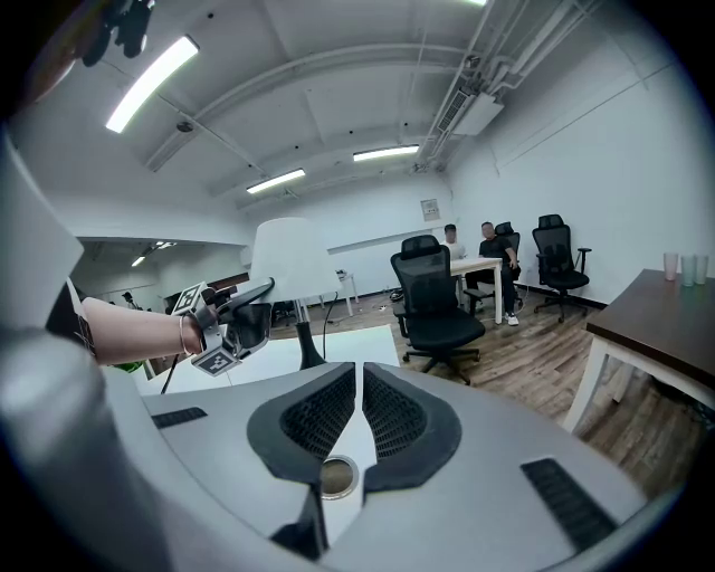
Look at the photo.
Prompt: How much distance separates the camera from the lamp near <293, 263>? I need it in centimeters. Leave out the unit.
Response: 29.5

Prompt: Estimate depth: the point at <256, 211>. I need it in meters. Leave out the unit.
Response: 4.244

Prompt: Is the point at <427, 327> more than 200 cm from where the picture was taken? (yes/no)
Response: No

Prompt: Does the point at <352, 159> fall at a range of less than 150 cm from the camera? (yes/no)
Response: No

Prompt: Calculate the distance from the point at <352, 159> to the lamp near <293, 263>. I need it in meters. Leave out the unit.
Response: 4.106

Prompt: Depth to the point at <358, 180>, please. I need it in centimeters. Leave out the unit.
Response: 403.6

